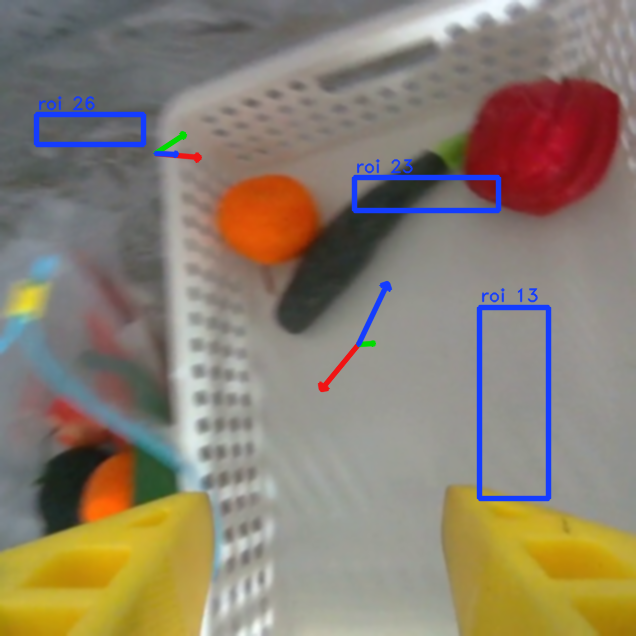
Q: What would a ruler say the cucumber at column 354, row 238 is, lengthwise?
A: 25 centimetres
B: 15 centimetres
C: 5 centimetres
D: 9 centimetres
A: B
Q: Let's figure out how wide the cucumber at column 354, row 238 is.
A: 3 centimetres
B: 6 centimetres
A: A
